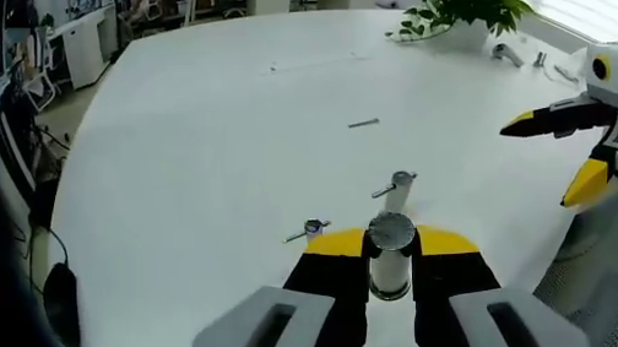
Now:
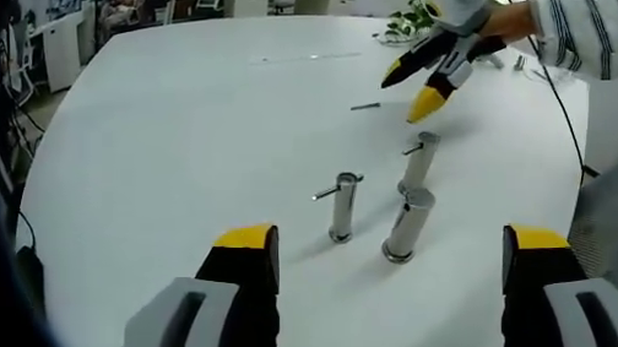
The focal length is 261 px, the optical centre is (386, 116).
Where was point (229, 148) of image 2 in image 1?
[231, 172]
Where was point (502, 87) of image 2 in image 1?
[516, 91]
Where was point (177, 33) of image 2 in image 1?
[192, 38]
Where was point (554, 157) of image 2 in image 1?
[557, 178]
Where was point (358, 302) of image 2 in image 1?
hidden
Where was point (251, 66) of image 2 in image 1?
[259, 78]
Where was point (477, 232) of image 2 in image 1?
hidden
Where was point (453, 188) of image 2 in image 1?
[435, 217]
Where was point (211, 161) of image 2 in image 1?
[215, 185]
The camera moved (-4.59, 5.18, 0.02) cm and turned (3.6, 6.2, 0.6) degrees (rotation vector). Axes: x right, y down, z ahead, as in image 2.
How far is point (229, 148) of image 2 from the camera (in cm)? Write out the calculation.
Match in image 1: (231, 172)
Lens distortion: too large to triangulate
Depth by eye ~ 24.5 cm
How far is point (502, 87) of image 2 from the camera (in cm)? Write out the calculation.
Match in image 1: (516, 91)
Lens distortion: too large to triangulate
Depth by eye ~ 68.9 cm
